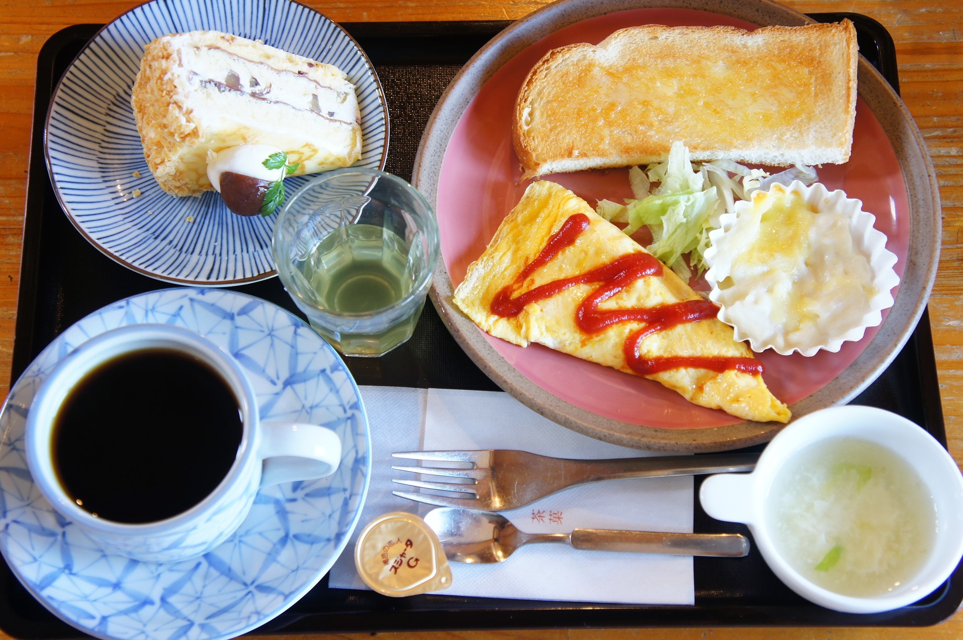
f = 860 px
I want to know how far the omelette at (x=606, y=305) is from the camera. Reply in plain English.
The z-distance from the camera to the omelette at (x=606, y=305) is 40.0 centimeters.
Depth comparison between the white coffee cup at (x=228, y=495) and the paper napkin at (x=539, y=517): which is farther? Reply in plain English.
Between the white coffee cup at (x=228, y=495) and the paper napkin at (x=539, y=517), the one lying at greater depth is the paper napkin.
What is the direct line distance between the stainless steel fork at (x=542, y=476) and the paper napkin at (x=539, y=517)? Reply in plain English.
Measured in 3D, the distance from the stainless steel fork at (x=542, y=476) to the paper napkin at (x=539, y=517) is 1.8 centimeters.
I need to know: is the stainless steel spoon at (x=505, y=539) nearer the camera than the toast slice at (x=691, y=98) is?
yes
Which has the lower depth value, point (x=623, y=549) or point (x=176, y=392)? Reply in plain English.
Between point (x=623, y=549) and point (x=176, y=392), the one more in the foreground is point (x=176, y=392).
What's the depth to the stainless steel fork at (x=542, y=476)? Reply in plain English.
The stainless steel fork at (x=542, y=476) lies at roughly 37.7 centimeters from the camera.
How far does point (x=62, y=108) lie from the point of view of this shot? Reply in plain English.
Relative to the camera, point (x=62, y=108) sits at a depth of 41.2 centimeters.
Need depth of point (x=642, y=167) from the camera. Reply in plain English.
Measured from the camera, point (x=642, y=167) is 45.8 centimeters away.
